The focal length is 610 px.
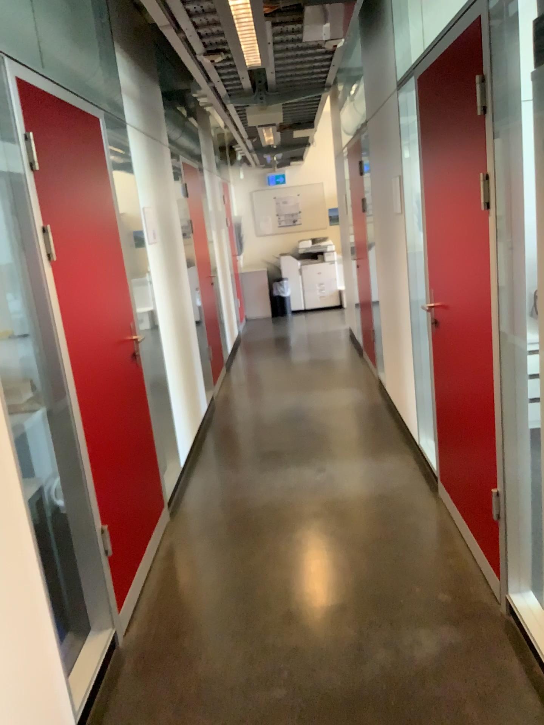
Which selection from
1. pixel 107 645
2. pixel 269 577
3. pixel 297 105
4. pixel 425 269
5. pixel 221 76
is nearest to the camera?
pixel 107 645

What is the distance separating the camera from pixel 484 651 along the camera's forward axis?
2.13 metres

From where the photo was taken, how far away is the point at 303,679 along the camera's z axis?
6.88ft

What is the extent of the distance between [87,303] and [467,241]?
1.53 metres

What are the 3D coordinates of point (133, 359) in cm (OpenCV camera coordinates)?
(-68, 3, 302)

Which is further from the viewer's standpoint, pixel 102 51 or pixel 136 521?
pixel 102 51

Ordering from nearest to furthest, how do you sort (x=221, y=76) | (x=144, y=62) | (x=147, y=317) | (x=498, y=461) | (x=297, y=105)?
(x=498, y=461), (x=221, y=76), (x=147, y=317), (x=144, y=62), (x=297, y=105)

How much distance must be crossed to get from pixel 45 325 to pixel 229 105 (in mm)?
2300

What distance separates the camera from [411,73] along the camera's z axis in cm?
279

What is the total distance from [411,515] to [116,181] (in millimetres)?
2291

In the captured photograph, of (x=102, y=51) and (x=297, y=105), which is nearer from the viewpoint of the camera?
(x=102, y=51)

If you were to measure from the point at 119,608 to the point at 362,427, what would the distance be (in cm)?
236

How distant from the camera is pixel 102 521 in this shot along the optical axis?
2326 millimetres

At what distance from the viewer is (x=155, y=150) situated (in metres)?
3.98

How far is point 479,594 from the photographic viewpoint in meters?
2.41

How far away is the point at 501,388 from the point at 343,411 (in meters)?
2.78

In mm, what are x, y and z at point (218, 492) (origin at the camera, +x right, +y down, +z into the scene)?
(-315, 828, 3639)

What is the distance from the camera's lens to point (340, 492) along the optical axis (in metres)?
3.45

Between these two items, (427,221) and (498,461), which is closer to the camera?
(498,461)

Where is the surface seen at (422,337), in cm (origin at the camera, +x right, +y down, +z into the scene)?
(84, -10, 338)

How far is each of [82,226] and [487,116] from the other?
1.59m

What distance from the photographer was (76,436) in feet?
7.03

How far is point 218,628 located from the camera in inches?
94.9
